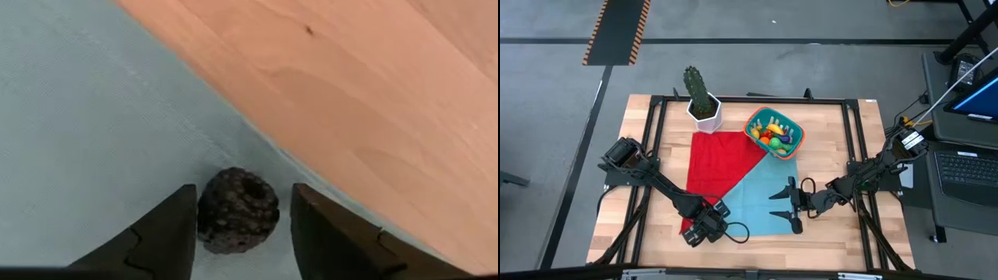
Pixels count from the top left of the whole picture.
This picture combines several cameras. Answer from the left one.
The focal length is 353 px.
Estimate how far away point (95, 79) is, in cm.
11.0
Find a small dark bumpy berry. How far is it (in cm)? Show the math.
Location: (237, 210)
Endpoints: (238, 169), (238, 252)
Apparent span = 252 − 169 = 83 px
True span ≈ 2.4 cm
Depth = focal length × true span / apparent span = 353 × 2.4 / 83 = 10.2 cm
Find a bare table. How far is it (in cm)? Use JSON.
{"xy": [373, 70], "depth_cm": 11.2}
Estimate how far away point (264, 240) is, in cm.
10.4
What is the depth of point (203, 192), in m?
0.11
